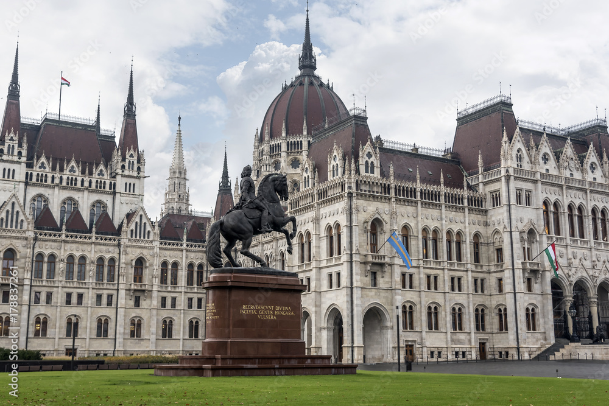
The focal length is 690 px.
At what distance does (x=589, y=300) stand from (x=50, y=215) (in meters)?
60.7

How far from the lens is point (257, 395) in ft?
70.1

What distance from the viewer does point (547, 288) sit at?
230 feet

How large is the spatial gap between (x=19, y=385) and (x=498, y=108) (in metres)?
63.3

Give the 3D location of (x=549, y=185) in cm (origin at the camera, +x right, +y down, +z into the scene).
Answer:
(2631, -190, 7388)

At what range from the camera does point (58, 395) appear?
845 inches

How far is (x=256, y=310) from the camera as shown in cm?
3155

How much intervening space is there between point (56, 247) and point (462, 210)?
45.2m

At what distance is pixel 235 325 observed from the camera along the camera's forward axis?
102 ft

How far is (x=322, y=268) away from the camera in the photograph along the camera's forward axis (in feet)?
223

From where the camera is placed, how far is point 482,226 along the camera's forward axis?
238 ft

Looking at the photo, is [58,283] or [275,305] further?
[58,283]

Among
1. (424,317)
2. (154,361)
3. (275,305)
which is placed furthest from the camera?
(424,317)

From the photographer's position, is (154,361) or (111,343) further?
(111,343)

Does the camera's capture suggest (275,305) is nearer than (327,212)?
Yes

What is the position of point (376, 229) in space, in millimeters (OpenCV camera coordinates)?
(7070, 2565, 67250)

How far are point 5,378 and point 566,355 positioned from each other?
51972 millimetres

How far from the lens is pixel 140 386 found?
25.4 metres

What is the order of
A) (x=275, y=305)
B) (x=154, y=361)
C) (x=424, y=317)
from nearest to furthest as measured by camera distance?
(x=275, y=305)
(x=154, y=361)
(x=424, y=317)

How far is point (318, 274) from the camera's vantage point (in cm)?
6788

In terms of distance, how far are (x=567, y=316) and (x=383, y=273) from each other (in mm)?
21198

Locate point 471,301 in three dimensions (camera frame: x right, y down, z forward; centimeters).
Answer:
(1706, 1007, 7006)

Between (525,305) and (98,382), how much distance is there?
51.3 meters
